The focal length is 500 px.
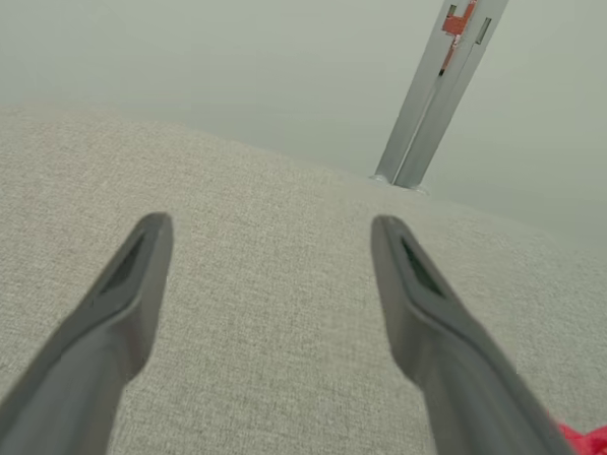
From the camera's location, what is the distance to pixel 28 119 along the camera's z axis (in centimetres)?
40.6

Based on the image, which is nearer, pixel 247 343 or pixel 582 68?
pixel 247 343

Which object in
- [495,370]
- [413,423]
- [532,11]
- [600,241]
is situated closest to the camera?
[495,370]

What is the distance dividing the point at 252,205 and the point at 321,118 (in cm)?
43.1

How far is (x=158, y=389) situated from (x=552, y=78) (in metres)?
0.70

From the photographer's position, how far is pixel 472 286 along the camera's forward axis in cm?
35.4

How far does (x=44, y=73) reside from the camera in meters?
0.74

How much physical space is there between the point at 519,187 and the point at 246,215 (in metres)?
0.59

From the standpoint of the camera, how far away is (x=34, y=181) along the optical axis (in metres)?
0.32

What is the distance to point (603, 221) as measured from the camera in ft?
2.71

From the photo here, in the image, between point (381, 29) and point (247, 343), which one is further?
point (381, 29)

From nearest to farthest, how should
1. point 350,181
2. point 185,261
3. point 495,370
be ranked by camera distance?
1. point 495,370
2. point 185,261
3. point 350,181

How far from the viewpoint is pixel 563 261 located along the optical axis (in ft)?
1.44

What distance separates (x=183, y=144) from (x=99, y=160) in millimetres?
86

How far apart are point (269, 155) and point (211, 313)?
23.1 centimetres

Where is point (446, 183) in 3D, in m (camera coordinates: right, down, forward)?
(0.224, -0.071, 0.808)

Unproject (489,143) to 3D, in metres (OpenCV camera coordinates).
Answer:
(0.277, -0.127, 0.769)

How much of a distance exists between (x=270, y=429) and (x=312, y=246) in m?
0.14

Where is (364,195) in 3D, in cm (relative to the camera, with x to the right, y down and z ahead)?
(5.1, -2.8, 43.2)

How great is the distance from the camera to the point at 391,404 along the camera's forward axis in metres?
0.25

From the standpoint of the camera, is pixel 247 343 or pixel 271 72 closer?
pixel 247 343

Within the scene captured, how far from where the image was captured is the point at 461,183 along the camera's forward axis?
31.77 inches

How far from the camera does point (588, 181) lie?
31.14 inches
